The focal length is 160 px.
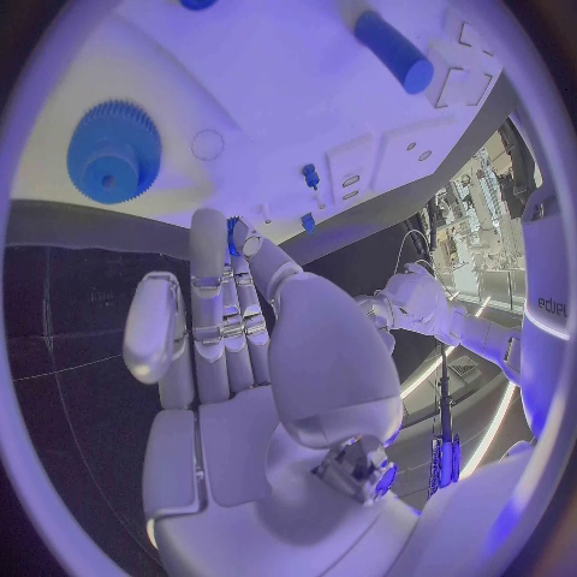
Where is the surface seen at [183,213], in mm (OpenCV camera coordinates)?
(-104, -62, 142)

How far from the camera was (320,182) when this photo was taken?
17.9 centimetres

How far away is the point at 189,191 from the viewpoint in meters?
0.120

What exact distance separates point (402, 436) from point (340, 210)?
3156 mm

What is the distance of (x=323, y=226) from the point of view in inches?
13.43

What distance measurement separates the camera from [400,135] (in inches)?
4.47

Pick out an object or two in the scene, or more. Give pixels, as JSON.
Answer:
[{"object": "round blue toothed gear", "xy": [114, 147]}]

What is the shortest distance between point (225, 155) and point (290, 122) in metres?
0.052

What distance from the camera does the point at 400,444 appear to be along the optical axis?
5.667ft

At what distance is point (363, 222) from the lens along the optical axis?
0.414 metres

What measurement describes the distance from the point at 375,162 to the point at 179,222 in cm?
24.0

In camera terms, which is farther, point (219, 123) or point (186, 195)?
point (186, 195)

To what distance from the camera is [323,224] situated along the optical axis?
328 millimetres

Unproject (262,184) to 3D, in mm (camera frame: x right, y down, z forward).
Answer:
(-22, -86, 153)

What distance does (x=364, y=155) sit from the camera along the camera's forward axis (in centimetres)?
14.2

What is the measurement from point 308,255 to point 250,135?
0.513 meters

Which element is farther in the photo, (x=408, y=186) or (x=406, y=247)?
(x=406, y=247)

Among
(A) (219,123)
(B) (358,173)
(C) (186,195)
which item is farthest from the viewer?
(B) (358,173)
